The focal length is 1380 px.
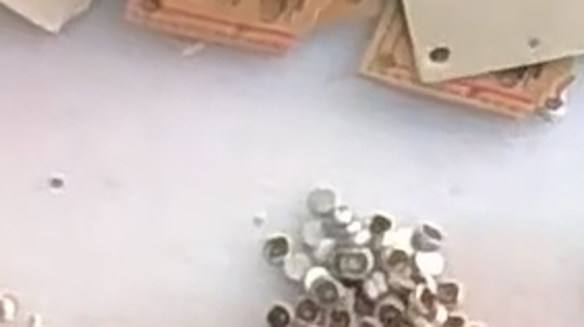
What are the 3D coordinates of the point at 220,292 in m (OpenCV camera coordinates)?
(-0.016, 0.029, 0.314)

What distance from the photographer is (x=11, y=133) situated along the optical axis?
0.338 metres

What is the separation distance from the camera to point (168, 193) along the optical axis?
0.327m

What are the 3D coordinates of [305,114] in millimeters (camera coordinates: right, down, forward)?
(3, -12, 335)

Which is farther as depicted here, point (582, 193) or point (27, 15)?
point (27, 15)

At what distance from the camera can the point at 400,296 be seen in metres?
0.302

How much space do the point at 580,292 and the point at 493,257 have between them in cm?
2.1

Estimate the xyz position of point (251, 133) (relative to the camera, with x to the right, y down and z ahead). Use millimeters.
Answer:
(-10, -7, 333)

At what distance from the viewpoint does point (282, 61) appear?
342 millimetres

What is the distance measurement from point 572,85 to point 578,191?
0.028 meters

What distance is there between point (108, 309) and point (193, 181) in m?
0.036

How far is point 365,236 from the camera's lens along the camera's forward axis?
0.313 metres

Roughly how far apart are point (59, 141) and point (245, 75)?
0.047 meters

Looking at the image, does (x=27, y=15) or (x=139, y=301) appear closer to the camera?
(x=139, y=301)

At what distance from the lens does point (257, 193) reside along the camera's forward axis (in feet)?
1.066

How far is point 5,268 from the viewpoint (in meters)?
0.318

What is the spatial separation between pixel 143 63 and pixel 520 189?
98 millimetres

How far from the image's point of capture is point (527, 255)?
313mm

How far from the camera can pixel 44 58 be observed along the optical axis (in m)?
0.349

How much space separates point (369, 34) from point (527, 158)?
0.165 feet
